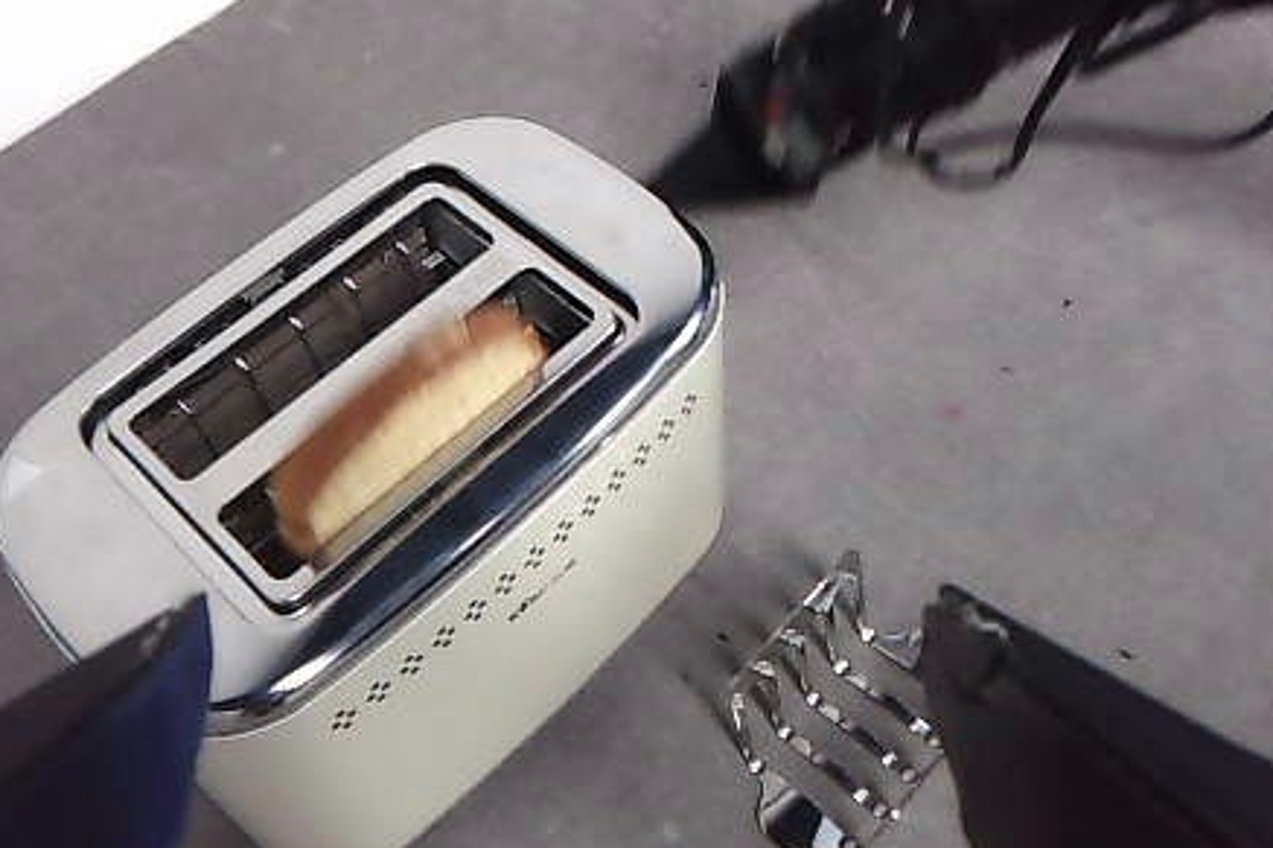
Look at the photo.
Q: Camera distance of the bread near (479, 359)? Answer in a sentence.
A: The bread near (479, 359) lies at roughly 0.436 metres from the camera.
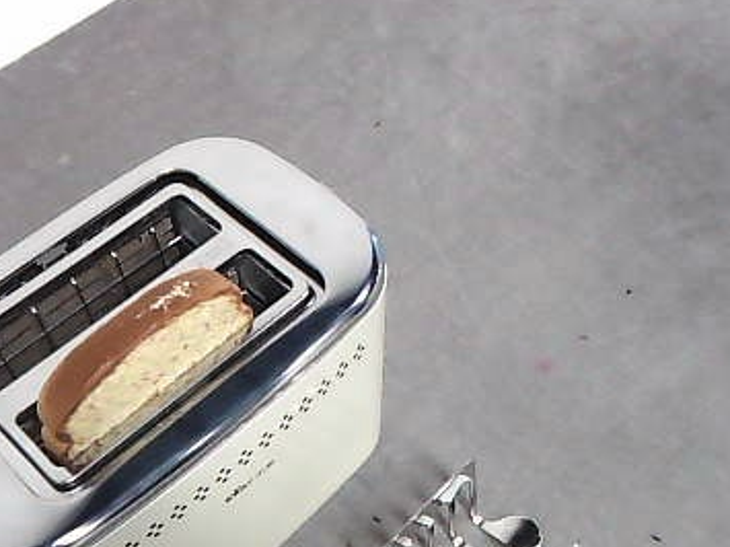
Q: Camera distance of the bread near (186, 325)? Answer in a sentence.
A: The bread near (186, 325) lies at roughly 0.418 metres from the camera.
